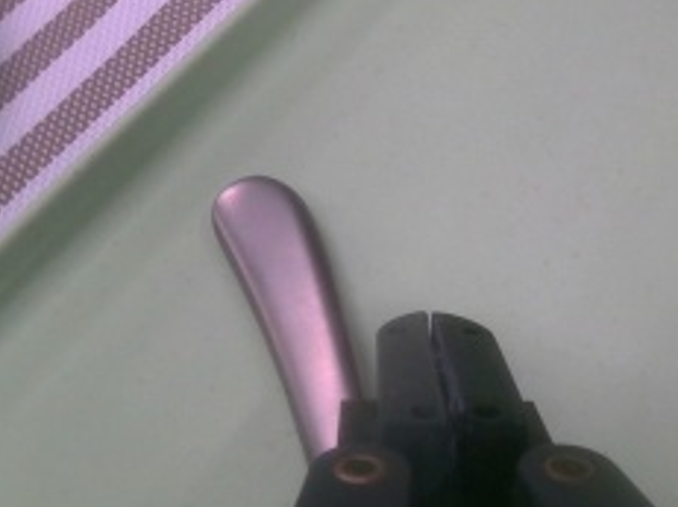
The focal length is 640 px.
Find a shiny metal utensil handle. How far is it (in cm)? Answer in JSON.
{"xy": [286, 291], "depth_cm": 12.0}
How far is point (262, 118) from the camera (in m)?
0.138
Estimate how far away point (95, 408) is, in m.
0.117
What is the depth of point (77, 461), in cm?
11.4
